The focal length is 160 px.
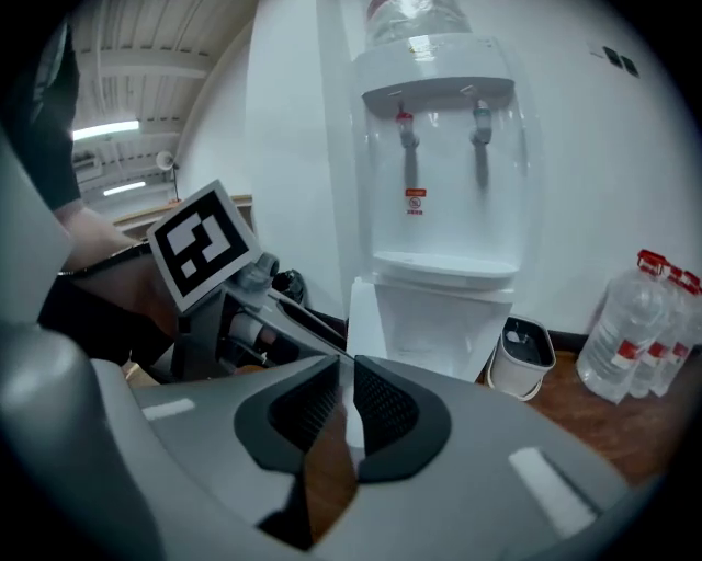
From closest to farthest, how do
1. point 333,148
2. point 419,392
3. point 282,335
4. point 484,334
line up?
1. point 419,392
2. point 282,335
3. point 484,334
4. point 333,148

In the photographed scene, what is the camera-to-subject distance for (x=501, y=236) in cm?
19.6

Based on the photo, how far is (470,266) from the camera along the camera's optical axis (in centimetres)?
20.8

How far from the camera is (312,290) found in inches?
27.47

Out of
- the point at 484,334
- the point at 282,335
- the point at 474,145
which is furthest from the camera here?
the point at 484,334

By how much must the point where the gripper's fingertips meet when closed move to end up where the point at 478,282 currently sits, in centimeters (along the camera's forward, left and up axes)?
(10.1, -19.5, 4.5)

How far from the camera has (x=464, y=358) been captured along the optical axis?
12.34 inches

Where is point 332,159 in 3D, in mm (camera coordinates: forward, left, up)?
(452, 57, 367)

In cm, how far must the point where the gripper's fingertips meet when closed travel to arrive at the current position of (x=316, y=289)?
59.2

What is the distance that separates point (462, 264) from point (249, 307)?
26.7 centimetres

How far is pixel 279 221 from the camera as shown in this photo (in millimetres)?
665

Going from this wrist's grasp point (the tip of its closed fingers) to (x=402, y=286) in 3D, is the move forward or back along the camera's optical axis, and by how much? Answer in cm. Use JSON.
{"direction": "forward", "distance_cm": 17.4}

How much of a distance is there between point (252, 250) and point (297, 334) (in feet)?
0.213

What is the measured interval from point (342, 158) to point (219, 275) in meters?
0.511

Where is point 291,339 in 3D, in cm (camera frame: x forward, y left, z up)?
(10.6, 4.1, -4.3)

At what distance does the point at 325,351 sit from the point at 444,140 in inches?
12.59

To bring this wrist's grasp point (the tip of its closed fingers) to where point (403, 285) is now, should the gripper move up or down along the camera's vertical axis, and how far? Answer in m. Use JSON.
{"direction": "up", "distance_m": 0.037}

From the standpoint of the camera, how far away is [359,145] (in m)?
0.231

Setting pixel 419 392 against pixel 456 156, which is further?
pixel 456 156

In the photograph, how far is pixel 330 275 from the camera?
2.002 feet

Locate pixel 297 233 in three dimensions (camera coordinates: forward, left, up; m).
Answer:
(0.629, 0.212, 0.170)

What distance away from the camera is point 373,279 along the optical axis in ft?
1.009

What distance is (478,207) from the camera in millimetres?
204

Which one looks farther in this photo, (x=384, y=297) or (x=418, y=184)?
(x=384, y=297)

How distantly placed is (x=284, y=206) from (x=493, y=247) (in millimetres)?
685

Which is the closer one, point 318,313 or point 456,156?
point 456,156

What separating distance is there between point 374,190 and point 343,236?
276 mm
